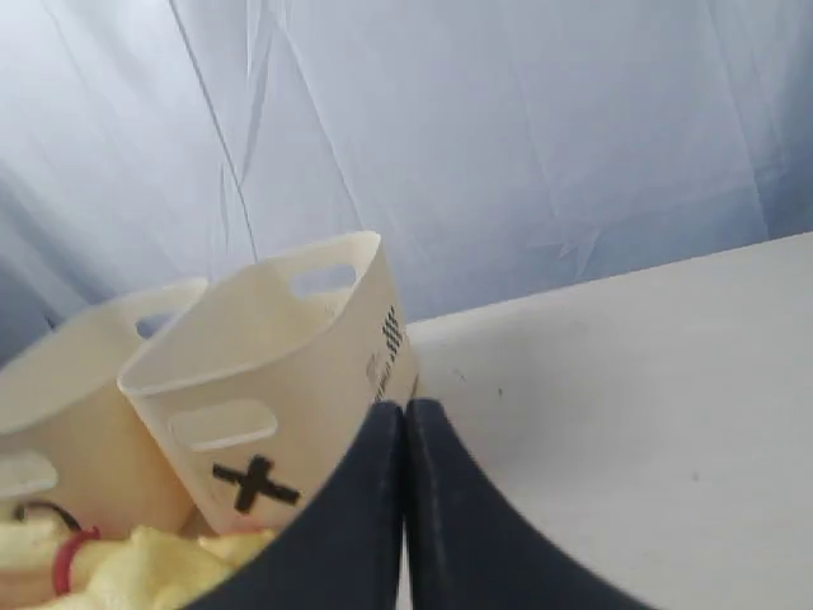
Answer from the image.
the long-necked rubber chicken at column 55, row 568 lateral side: left
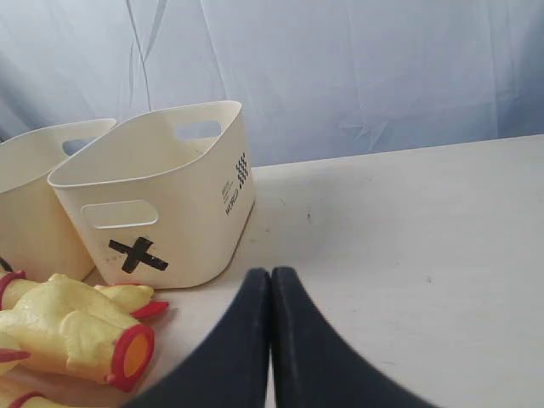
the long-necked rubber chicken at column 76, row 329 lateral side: left
